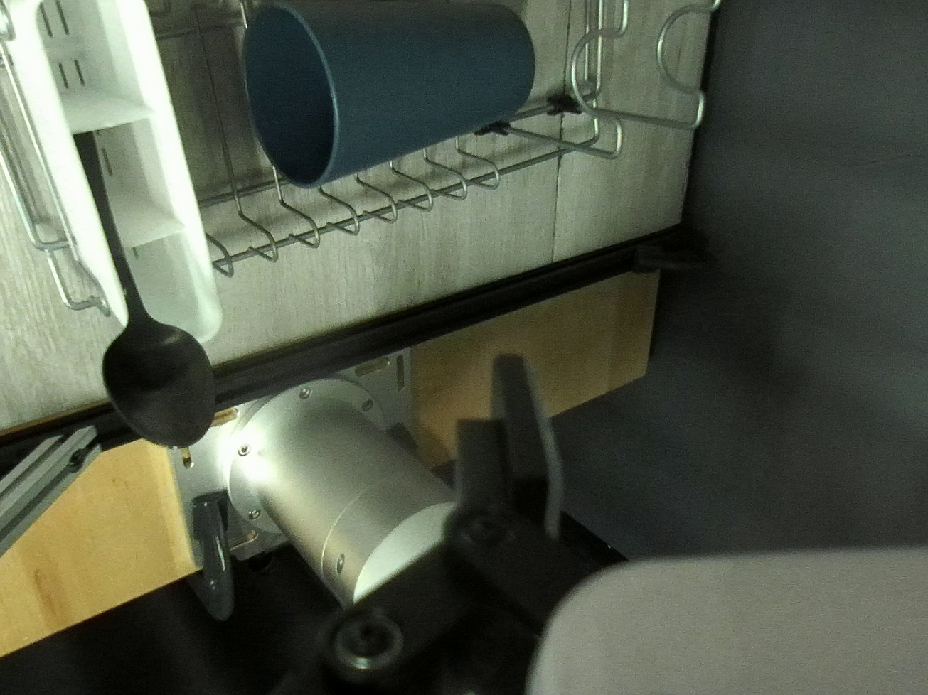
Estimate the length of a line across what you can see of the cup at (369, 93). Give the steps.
True size ~ 15.8 cm
Endpoints: (247, 93), (529, 93)
Size in the image = 529 - 247 = 282 px
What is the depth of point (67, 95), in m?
0.318
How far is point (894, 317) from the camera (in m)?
0.611
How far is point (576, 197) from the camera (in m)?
0.616
